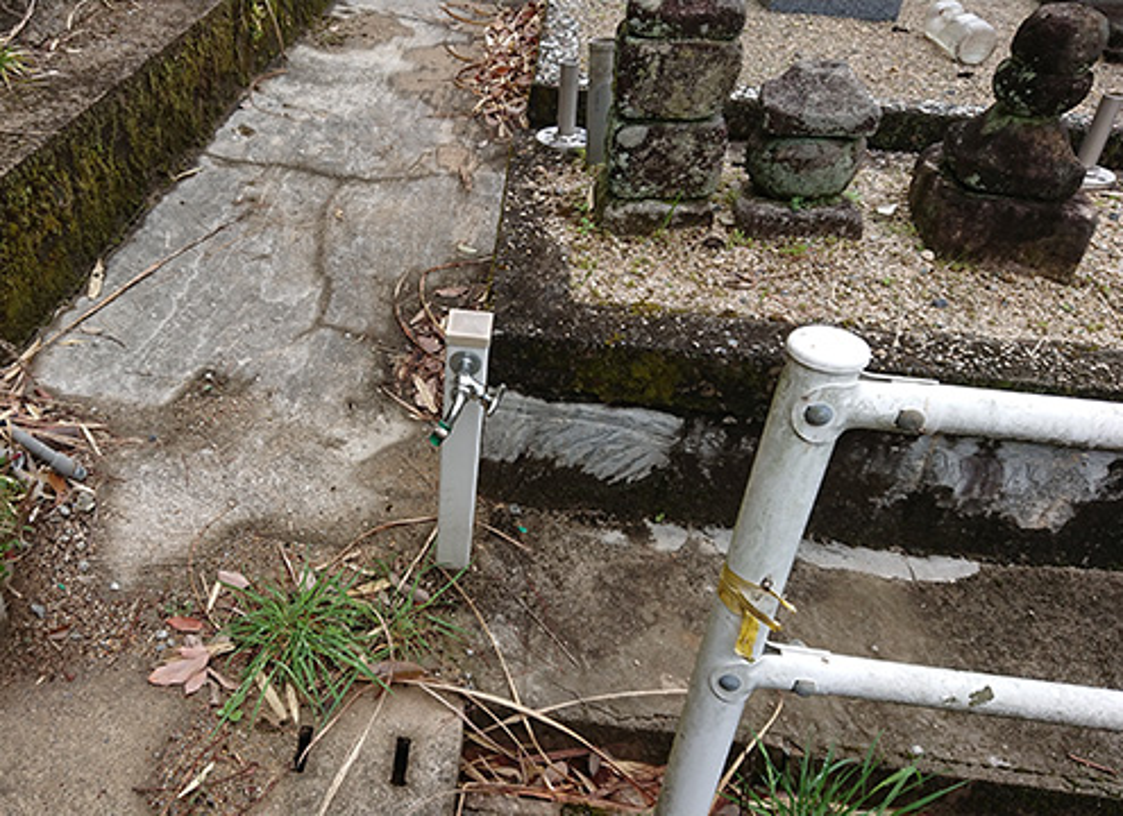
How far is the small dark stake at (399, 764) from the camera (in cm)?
185.3
